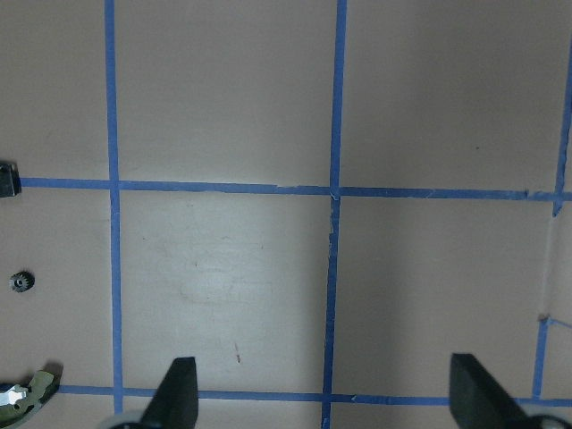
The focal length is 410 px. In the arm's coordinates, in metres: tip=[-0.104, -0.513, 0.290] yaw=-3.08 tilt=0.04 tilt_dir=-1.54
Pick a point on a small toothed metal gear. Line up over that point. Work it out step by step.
Small toothed metal gear: at (22, 281)
Going straight down, the gripper lands at: (301, 247)
Error right in the image ≈ -0.309 m
Error up in the image ≈ -0.029 m
Image right, in the arm's axes = (cos(yaw), sin(yaw)) = (cos(-3.08), sin(-3.08)) = (-0.998, -0.062)
Image up, in the arm's axes = (-sin(yaw), cos(yaw)) = (0.062, -0.998)
Move = error right × image right + error up × image up = -0.309 × (-0.998, -0.062) + (-0.029) × (0.062, -0.998) = (0.307, 0.048) m
Target = tip + move = (-0.104, -0.513) + (0.307, 0.048) = (0.203, -0.465) m
Length of the move = √(0.307² + 0.048²) = 0.311 m
Lined up before moving (within 0.02 m)? 0.311 ≥ 0.02, so no
